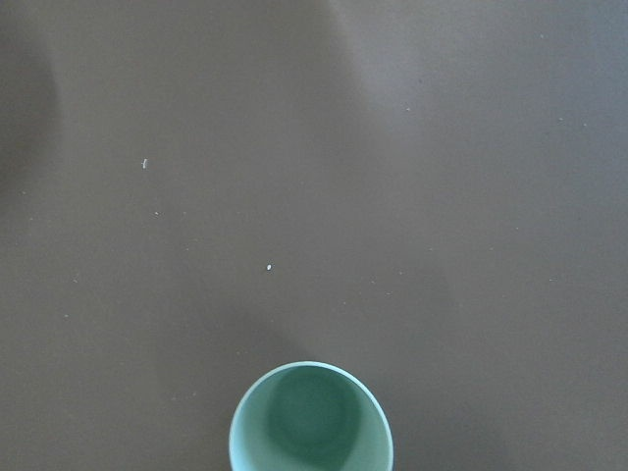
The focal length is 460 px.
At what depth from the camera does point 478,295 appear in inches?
11.94

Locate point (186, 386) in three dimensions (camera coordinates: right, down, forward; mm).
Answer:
(-81, 95, 292)

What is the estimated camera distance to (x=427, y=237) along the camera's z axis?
30.9 cm

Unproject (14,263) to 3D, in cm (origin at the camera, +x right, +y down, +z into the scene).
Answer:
(-20.0, 1.7, 30.2)

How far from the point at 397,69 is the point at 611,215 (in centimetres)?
18.0

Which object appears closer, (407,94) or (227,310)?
(227,310)

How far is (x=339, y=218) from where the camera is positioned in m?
0.311

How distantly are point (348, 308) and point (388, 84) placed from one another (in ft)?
0.529

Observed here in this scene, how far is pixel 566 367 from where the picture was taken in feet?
0.972

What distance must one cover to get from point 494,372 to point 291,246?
0.508 ft

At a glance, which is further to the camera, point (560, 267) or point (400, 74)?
point (400, 74)

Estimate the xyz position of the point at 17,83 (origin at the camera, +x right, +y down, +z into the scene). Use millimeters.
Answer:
(-211, -110, 322)

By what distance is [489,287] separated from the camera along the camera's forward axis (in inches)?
11.98

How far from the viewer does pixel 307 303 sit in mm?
301

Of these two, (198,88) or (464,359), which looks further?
(198,88)

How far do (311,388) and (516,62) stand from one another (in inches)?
10.61

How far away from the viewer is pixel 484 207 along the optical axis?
0.313 meters

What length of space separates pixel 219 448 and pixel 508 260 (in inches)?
8.84

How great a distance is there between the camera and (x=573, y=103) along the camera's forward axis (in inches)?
12.84

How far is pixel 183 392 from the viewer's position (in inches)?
11.45

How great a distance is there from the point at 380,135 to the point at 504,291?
13.5 centimetres
